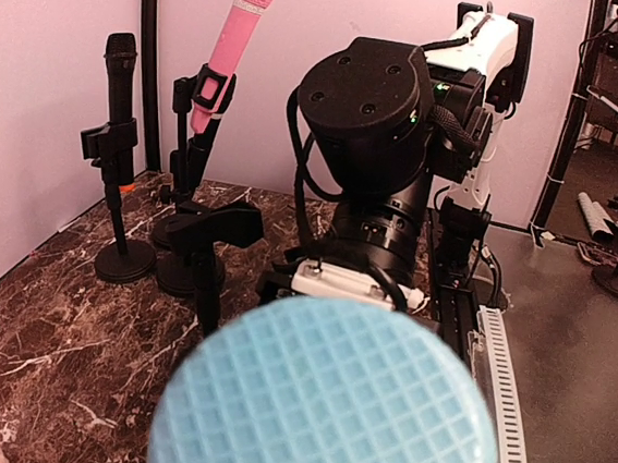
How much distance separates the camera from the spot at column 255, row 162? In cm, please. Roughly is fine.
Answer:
92 cm
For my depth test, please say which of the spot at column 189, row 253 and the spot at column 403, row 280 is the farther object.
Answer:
The spot at column 189, row 253
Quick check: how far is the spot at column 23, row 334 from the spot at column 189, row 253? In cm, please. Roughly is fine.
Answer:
35 cm
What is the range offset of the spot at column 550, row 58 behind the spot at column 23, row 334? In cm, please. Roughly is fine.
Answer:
22 cm
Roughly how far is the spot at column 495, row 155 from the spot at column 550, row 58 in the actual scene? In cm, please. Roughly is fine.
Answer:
26 cm
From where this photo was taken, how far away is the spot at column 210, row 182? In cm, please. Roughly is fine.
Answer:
88 cm
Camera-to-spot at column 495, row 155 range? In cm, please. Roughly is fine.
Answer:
77 cm
